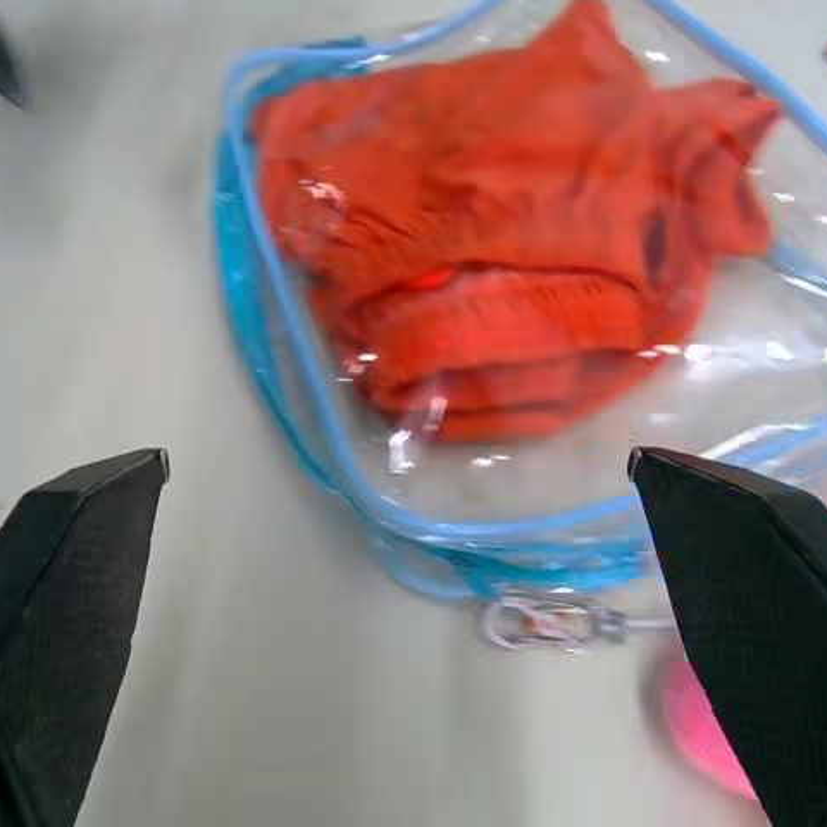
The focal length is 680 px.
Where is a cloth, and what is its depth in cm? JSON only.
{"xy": [509, 219], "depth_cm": 21.9}
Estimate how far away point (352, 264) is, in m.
0.226
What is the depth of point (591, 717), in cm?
17.4
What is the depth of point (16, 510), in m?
0.073
